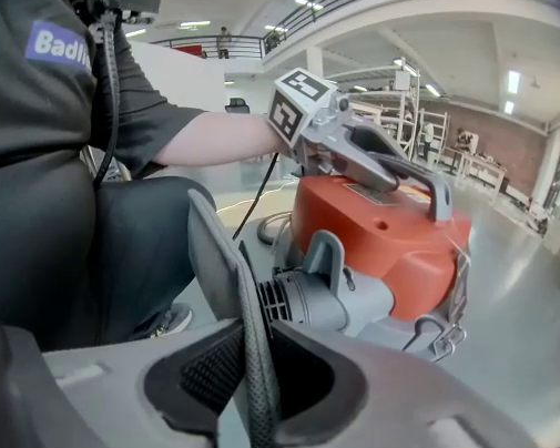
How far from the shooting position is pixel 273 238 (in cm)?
73.4

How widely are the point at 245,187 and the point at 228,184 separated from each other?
0.745 ft

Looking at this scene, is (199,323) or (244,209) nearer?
(199,323)

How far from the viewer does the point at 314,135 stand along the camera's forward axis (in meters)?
0.203

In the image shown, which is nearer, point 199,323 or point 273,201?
point 199,323

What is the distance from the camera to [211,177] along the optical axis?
71.45 inches

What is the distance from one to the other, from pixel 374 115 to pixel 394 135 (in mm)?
1449

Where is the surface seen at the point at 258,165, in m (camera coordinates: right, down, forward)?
(-0.272, -0.788, 2.198)

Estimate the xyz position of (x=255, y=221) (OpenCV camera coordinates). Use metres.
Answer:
(-0.136, -0.016, 0.932)

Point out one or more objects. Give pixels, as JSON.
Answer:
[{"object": "inlet", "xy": [286, 299]}]

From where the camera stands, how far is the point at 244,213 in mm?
1023

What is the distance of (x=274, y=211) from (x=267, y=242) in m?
0.342

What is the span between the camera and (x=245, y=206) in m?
1.100

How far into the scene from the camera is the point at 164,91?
2.393 meters

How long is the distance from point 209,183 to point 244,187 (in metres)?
0.486

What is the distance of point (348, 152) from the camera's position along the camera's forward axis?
18.9 cm

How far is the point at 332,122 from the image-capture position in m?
0.203
